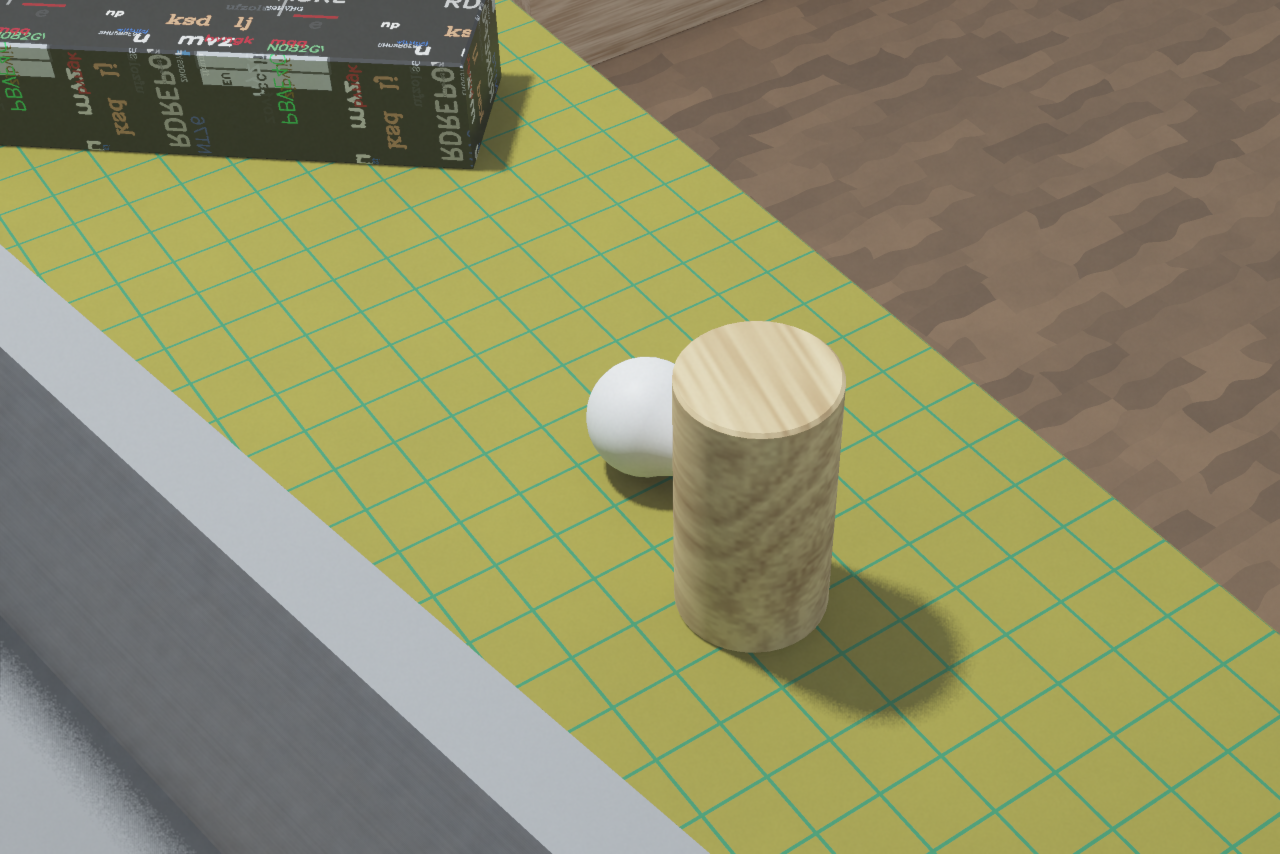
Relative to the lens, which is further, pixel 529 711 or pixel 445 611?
pixel 445 611

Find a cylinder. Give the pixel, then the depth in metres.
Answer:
(755,483), 0.339 metres

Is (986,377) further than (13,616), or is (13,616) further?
(986,377)

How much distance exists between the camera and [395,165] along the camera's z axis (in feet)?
1.660

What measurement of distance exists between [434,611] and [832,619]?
0.285ft

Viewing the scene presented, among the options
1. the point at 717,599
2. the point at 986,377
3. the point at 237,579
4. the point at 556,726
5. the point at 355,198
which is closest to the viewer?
the point at 556,726

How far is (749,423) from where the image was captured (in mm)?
333

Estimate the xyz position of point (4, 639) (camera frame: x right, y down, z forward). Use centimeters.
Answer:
(-13.6, 4.6, 37.9)

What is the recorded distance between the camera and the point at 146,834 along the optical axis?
1.127ft

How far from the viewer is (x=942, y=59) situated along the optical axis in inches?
80.85

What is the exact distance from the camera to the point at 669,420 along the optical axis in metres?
0.395

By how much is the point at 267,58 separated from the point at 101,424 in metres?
0.250

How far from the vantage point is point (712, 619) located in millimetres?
372

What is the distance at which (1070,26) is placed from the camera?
2099 millimetres

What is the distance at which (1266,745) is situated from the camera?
1.170ft

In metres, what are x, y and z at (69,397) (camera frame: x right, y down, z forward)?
(-0.084, -0.004, 0.261)

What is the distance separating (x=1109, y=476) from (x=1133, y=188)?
0.436 meters

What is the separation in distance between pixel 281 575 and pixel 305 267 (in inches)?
9.84
